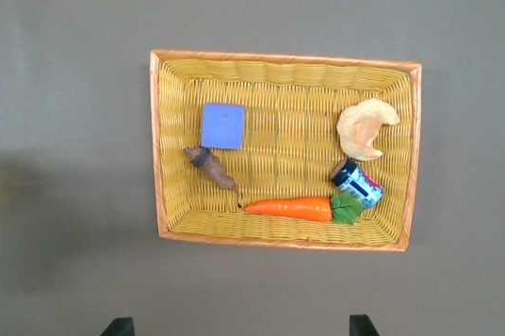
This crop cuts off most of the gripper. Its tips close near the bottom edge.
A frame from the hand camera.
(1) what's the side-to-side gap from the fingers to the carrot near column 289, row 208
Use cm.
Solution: It's 5.1 cm to the right.
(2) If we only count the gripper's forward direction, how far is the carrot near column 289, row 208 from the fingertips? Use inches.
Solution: Estimated 17.1 in.
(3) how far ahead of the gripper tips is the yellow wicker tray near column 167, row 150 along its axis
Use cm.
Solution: Roughly 40.9 cm.
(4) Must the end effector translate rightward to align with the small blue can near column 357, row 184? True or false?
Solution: true
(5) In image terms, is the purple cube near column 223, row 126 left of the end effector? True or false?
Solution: true
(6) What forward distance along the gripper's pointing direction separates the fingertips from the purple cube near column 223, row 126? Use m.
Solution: Something like 0.390 m.
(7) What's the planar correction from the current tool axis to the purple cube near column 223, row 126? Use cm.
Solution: It's 5.0 cm to the left and 10.7 cm up in the gripper's frame.
